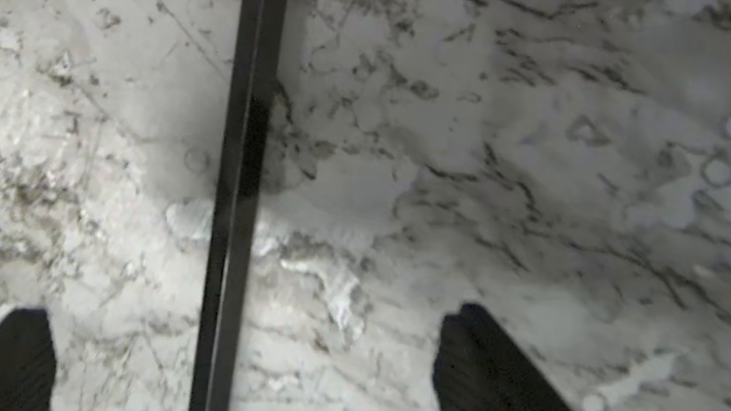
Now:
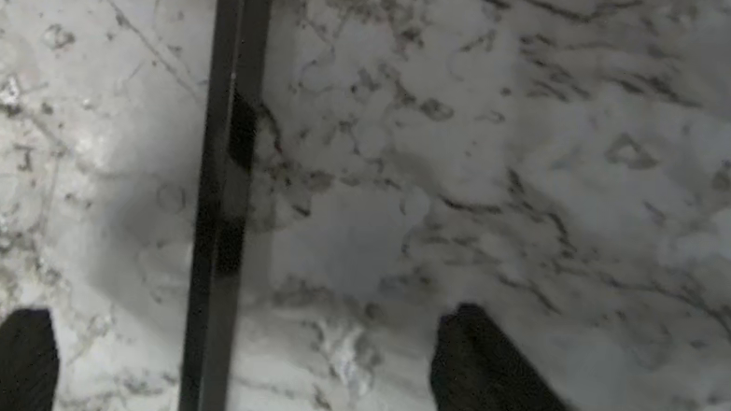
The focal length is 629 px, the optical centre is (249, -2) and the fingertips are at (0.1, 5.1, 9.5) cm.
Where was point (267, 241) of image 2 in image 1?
[277, 201]
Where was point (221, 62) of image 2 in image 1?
[244, 43]
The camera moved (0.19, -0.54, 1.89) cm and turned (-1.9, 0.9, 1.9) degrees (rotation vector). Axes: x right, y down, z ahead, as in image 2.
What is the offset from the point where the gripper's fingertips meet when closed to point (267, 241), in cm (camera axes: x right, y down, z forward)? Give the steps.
Same point in image 1: (277, 201)
Lens distortion: small
Without the rotation = (277, 201) rotated by (1.9, -0.9, -1.9) degrees = (273, 177)
Disparity in y = 177 - 241 = -64 px
Pixels from centre = 177 - (-2) = 179 px
Depth = (focal length * move down - pixels from centre * move ahead) / disparity = (629 * (-0.54) - 179 * 1.89) / (-64) = (-339.66 - 338.31) / (-64) = -677.97 / (-64) = 10.6 cm
Right of the camera ≈ 0.3 cm
Down from the camera ≈ 3.8 cm
Offset = (right, down, depth) - fingertips = (0.3, 3.8, 10.6) - (0.1, 5.1, 9.5) = (0.2, -1.3, 1.1) cm
Between the fingers? no
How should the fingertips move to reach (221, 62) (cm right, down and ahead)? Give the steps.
Same point in image 1: (244, 43)
Lens distortion: small
Without the rotation = (244, 43) rotated by (1.9, -0.9, -1.9) degrees = (235, 22)
Disparity in y = 22 - 62 = -40 px
Pixels from centre = 22 - (-2) = 24 px
Depth = (focal length * move down - pixels from centre * move ahead) / disparity = (629 * (-0.54) - 24 * 1.89) / (-40) = (-339.66 - 45.36) / (-40) = -385.02 / (-40) = 9.6 cm
Right of the camera = (x - centre x) * depth / focal length = (221 - 249) * 9.6 / 629 = -0.4 cm
Down from the camera = (y - centre y) * depth / focal length = (62 - (-2)) * 9.6 / 629 = 1.0 cm
Offset = (right, down, depth) - fingertips = (-0.4, 1.0, 9.6) - (0.1, 5.1, 9.5) = (-0.5, -4.1, 0.1) cm
Between the fingers? no
